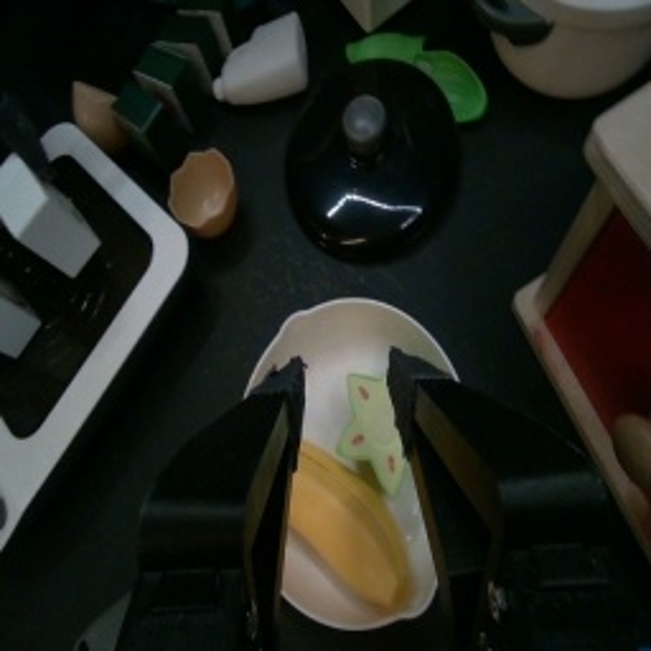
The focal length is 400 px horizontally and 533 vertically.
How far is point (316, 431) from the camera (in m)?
0.212
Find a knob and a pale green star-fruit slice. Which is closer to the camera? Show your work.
Knob: pixel (370, 153), depth ≈ 23.8 cm
Pale green star-fruit slice: pixel (377, 438), depth ≈ 19.4 cm
Depths: 19.4 < 23.8
Closer to the camera: pale green star-fruit slice
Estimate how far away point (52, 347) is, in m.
0.229
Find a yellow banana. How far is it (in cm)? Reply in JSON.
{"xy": [344, 522], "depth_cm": 18.3}
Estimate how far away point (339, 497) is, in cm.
18.6
